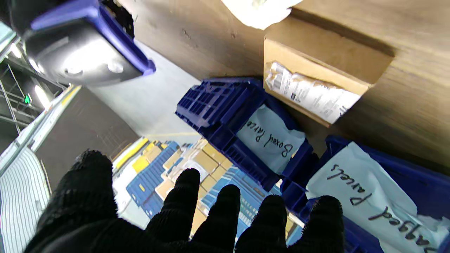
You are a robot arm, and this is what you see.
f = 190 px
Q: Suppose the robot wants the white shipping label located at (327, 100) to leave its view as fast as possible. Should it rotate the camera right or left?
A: left
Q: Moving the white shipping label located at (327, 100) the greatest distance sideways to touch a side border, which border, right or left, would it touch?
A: left
